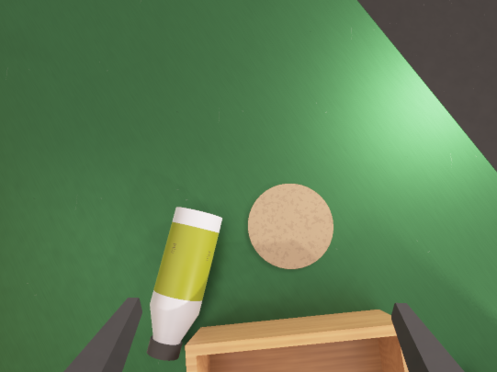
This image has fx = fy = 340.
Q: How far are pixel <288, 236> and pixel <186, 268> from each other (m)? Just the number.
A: 0.11
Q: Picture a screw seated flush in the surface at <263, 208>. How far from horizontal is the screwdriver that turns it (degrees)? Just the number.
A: 90
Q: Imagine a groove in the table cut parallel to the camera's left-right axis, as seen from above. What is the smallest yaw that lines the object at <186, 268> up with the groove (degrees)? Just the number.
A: 77
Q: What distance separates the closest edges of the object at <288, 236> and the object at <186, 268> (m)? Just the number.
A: 0.03
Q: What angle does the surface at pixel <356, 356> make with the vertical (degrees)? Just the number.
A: 90
